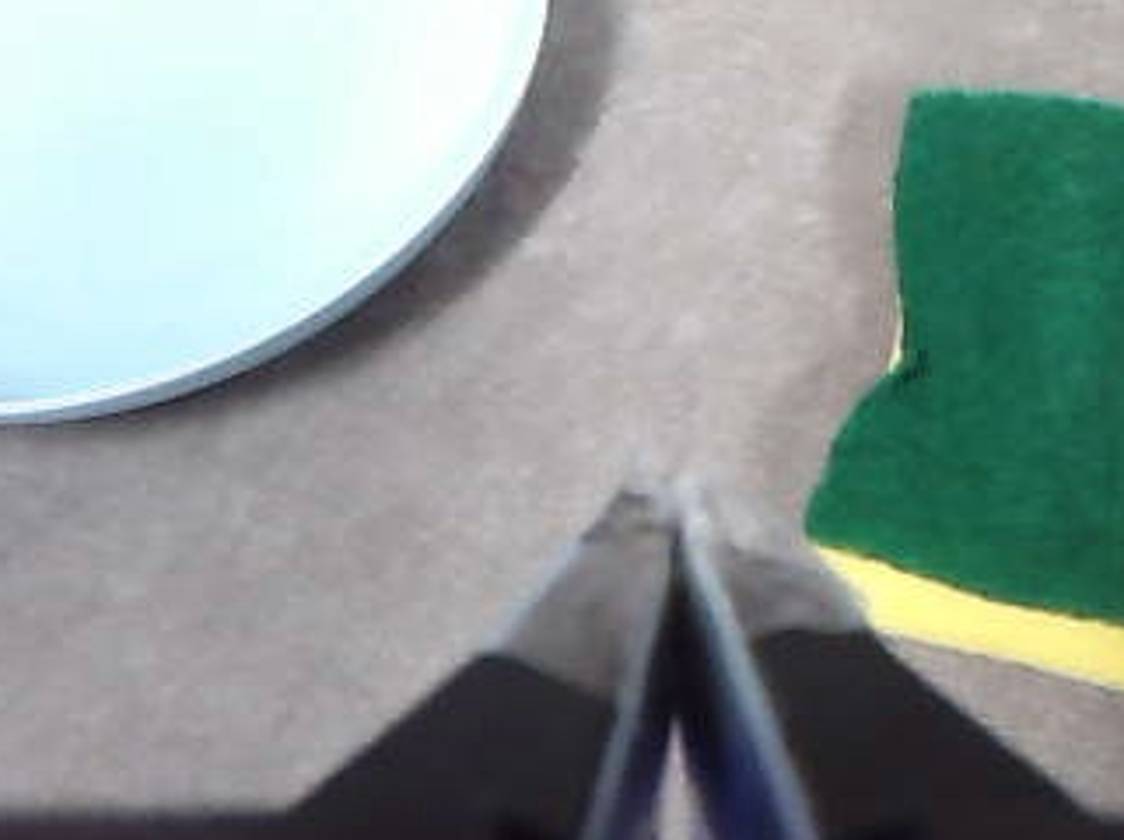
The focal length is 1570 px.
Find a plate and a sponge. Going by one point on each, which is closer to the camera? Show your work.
Plate: pixel (85, 89), depth ≈ 36.9 cm
Sponge: pixel (1013, 505), depth ≈ 26.0 cm
Comparison: 26.0 < 36.9
Closer: sponge
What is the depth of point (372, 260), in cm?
31.1
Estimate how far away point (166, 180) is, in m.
0.351
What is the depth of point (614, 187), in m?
0.345
